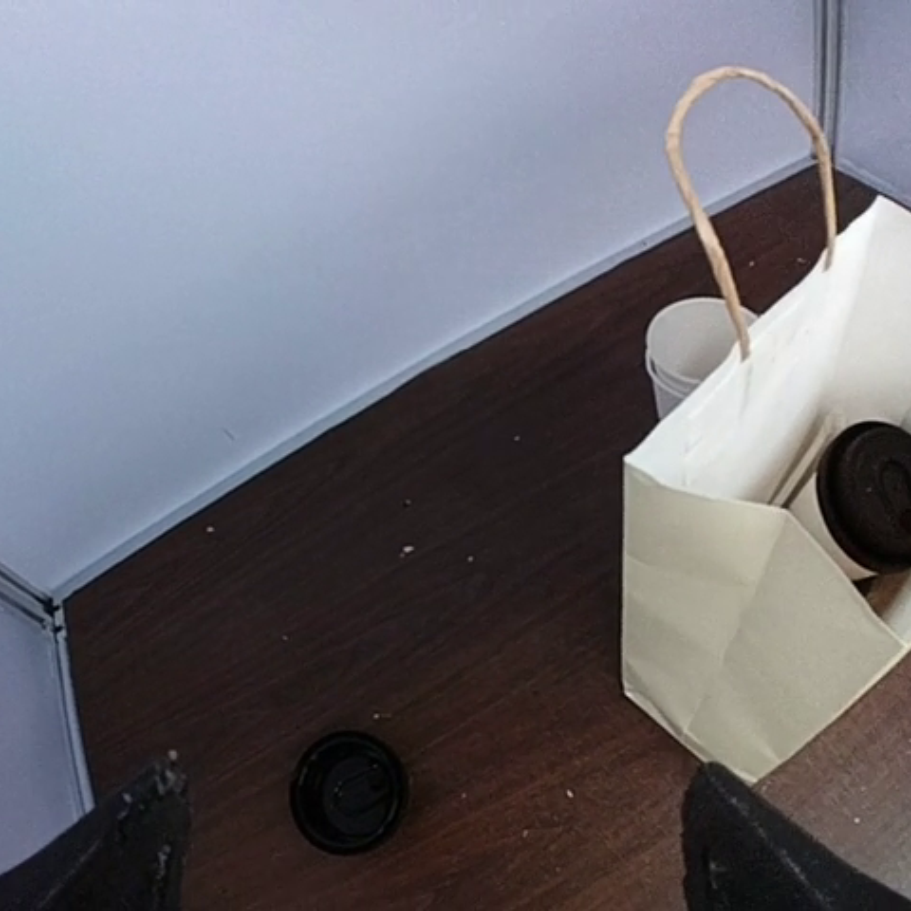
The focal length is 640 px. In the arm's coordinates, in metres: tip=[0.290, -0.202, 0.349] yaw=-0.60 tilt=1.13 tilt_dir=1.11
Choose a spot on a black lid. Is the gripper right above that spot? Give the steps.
Black lid: pixel (879, 479)
Where the gripper would land: (579, 880)
Offset right in the picture ≈ 0.200 m
Offset up in the picture ≈ 0.166 m
Picture right, in the arm's axes = (cos(yaw), sin(yaw)) = (cos(-0.60), sin(-0.60)) = (0.825, -0.565)
Picture up, in the arm's axes = (-sin(yaw), cos(yaw)) = (0.565, 0.825)
Move = offset right × picture right + offset up × picture up = 0.200 × (0.825, -0.565) + 0.166 × (0.565, 0.825) = (0.259, 0.024) m
New position = tip + move = (0.290, -0.202) + (0.259, 0.024) = (0.549, -0.178) m
Length of the move = √(0.259² + 0.024²) = 0.260 m
Lined up (within 0.02 m)? 0.260 ≥ 0.02, so no
